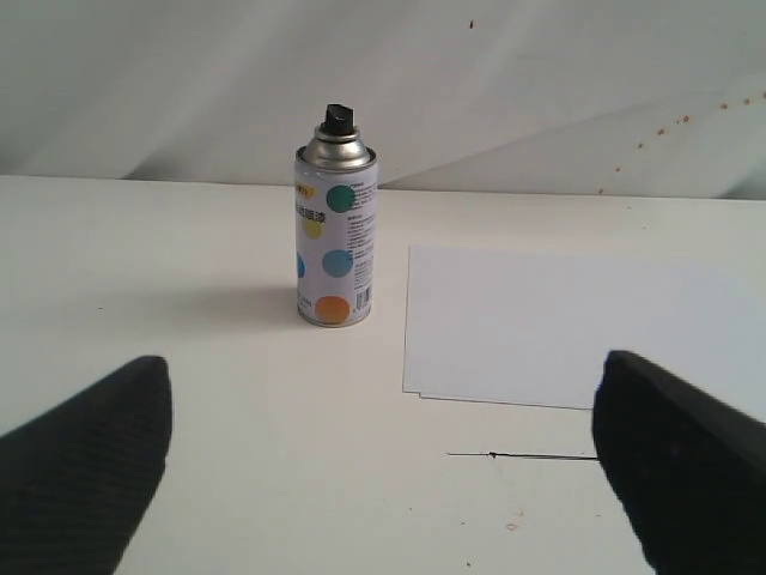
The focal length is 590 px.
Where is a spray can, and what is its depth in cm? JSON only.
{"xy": [336, 168], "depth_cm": 40.0}
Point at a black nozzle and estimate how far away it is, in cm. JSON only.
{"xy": [339, 116], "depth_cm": 40.1}
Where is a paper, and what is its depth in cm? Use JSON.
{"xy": [509, 328], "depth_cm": 47.0}
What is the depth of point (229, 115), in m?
0.649
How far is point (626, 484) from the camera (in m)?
0.098
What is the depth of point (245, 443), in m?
0.357
